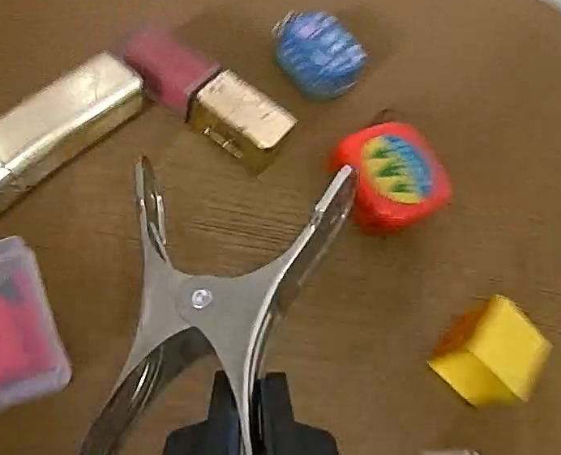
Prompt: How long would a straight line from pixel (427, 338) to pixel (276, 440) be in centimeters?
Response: 12.0 centimeters

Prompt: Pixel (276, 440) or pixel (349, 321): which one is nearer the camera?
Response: pixel (276, 440)

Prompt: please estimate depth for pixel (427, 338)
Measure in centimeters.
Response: 19.3 centimeters

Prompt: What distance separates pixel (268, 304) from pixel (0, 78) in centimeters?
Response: 16.0 centimeters

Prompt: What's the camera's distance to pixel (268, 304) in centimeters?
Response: 11.6 centimeters

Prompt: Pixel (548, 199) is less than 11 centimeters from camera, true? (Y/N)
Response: N

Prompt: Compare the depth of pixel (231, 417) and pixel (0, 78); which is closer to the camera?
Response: pixel (231, 417)

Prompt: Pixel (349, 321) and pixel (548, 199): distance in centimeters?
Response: 15.1 centimeters

